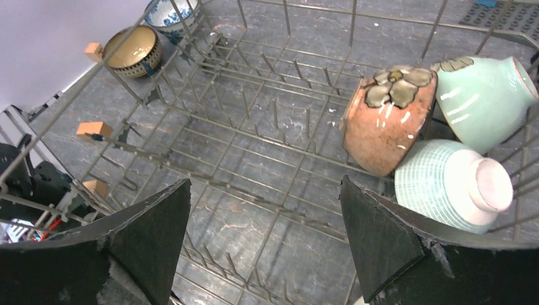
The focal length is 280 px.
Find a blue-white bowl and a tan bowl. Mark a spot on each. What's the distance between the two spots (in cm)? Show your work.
Blue-white bowl: pixel (161, 19), depth ≈ 58.8 cm
Tan bowl: pixel (391, 101), depth ≈ 26.1 cm
Offset across the image ≈ 42.1 cm
Depth offset = 58.8 - 26.1 = 32.7 cm
Distance = sqrt(offset across the image^2 + depth offset^2) = sqrt(42.1^2 + 32.7^2) = 53.3 cm
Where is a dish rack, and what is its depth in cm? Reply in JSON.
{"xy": [225, 123], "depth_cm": 46.6}
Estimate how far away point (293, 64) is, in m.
0.496
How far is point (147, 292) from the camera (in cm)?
9.5
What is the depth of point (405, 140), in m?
0.258
